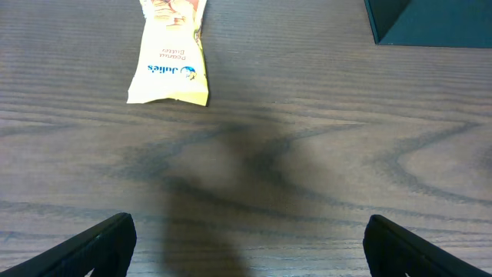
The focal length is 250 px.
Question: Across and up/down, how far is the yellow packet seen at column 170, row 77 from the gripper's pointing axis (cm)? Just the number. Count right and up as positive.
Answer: (-6.4, 2.7)

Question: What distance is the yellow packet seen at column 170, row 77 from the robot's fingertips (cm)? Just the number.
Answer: 15.4

